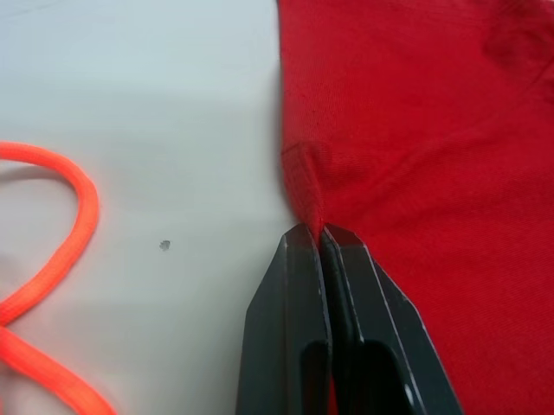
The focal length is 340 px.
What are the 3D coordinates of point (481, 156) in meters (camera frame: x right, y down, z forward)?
(0.074, -0.018, 0.122)

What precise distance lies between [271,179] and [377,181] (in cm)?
3.5

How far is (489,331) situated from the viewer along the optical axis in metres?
0.09

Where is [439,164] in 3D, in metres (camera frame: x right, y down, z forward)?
(0.056, -0.014, 0.117)

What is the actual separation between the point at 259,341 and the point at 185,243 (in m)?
0.05

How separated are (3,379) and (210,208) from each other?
0.212 feet

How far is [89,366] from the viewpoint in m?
0.08

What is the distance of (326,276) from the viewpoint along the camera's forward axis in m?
0.07

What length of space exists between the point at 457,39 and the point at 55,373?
20.1cm

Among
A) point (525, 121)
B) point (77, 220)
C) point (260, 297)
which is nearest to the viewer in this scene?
point (260, 297)

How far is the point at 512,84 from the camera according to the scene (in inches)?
5.85

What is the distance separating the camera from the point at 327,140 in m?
0.11

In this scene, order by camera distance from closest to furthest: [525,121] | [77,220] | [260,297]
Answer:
1. [260,297]
2. [77,220]
3. [525,121]

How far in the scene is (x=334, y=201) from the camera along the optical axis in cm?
10.0

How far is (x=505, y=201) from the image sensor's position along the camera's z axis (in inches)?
4.50

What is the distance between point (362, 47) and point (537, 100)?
0.08m

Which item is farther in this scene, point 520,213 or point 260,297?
point 520,213

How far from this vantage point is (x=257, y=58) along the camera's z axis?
15.0 cm

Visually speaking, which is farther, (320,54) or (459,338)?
(320,54)

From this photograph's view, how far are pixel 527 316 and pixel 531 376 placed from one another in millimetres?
16

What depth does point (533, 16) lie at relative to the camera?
171 millimetres

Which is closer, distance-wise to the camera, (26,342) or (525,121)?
(26,342)

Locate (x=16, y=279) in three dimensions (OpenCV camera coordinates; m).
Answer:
(-0.068, 0.019, 0.087)
